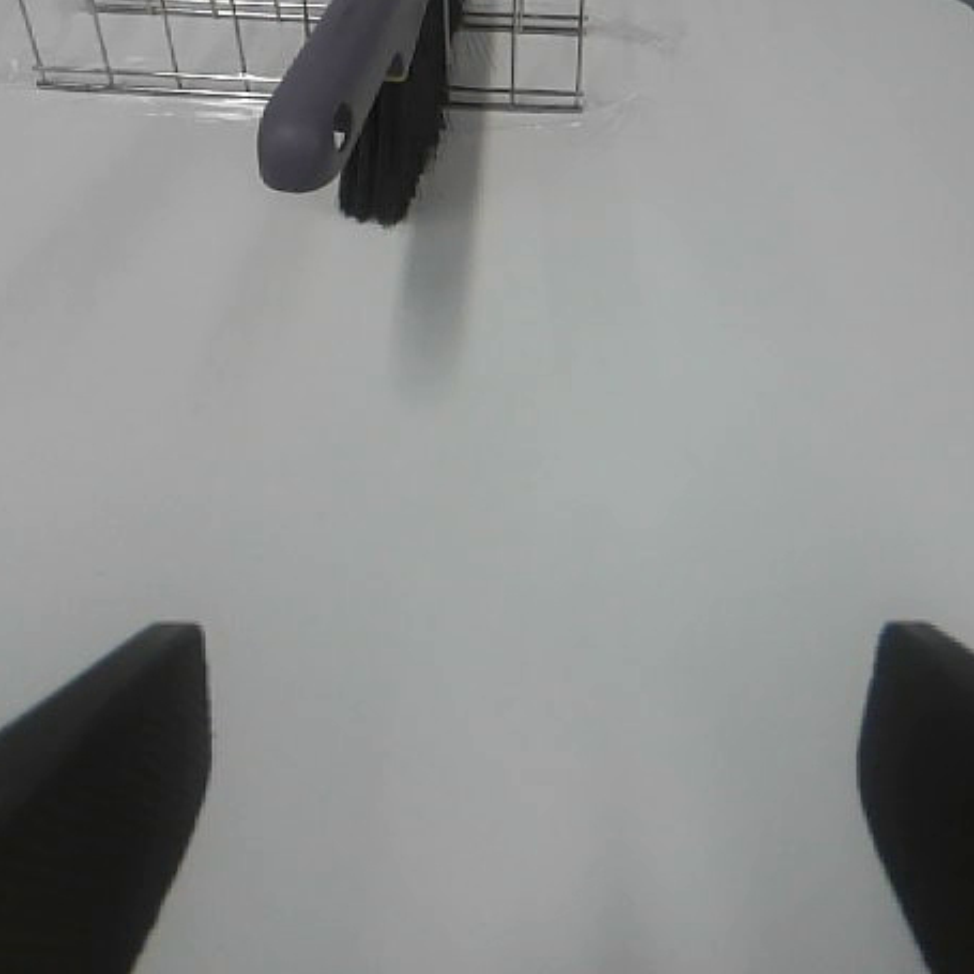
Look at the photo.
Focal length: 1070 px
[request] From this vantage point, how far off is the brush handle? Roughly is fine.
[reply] 39 cm
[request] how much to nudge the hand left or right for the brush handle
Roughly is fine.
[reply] left: 6 cm
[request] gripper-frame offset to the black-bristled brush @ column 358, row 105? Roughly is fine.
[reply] left: 6 cm, up: 4 cm and forward: 30 cm
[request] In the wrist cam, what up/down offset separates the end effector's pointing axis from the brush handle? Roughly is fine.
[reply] up: 6 cm
